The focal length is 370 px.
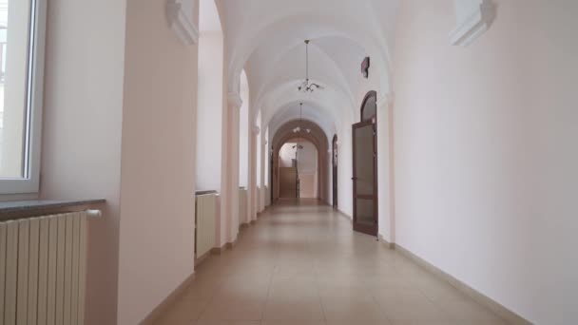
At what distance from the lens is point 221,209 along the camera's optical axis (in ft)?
19.1

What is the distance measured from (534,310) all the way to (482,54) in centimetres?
220

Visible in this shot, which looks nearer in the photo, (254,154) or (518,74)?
(518,74)

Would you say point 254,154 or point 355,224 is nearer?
point 355,224

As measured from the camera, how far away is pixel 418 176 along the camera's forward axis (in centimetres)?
517

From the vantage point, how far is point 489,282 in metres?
3.29

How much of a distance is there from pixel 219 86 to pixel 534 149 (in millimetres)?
4282

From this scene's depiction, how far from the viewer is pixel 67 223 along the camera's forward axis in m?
1.89

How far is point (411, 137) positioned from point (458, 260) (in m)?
2.13

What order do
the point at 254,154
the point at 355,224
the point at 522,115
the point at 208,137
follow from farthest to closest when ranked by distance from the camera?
the point at 254,154, the point at 355,224, the point at 208,137, the point at 522,115

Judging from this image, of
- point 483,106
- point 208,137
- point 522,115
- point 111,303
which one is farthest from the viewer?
point 208,137

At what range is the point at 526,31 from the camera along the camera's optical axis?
2766mm

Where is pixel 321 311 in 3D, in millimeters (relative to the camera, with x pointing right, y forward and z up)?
(288, 3238, -1308)

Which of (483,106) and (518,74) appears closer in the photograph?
(518,74)

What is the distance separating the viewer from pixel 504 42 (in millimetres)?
3059

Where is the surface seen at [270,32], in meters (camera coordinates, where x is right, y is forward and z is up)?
(-0.35, 6.95, 2.45)

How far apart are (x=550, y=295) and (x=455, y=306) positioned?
3.22 feet

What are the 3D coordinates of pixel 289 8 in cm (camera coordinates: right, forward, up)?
(1, 644, 270)

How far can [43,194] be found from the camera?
90.1 inches

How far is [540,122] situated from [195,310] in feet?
10.2

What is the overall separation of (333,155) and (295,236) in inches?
370

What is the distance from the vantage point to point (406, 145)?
5730mm

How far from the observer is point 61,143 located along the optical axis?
2.34 metres
